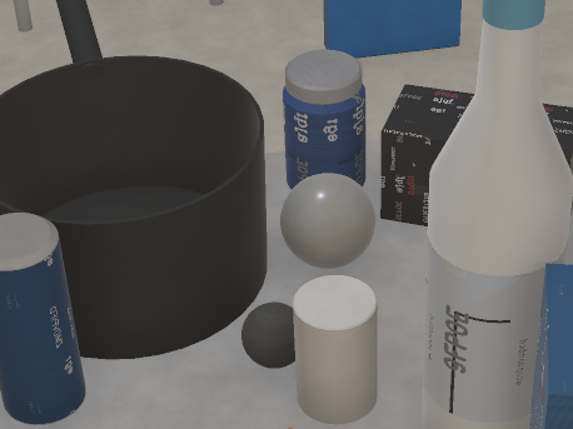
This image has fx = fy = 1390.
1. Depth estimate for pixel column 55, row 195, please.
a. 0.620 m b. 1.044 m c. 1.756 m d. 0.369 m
b. 1.044 m
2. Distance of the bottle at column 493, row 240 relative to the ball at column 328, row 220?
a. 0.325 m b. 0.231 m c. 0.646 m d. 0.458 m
b. 0.231 m
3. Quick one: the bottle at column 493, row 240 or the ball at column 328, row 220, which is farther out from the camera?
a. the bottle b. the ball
b. the ball
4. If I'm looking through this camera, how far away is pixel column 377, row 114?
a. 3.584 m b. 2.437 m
b. 2.437 m
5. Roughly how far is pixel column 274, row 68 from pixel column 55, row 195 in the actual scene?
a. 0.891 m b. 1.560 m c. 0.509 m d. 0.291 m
b. 1.560 m
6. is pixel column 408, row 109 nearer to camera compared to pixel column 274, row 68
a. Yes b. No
a. Yes
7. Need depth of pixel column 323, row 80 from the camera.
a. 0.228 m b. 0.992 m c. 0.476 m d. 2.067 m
b. 0.992 m
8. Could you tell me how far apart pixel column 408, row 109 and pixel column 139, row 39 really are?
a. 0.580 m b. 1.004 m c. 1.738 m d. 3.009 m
c. 1.738 m
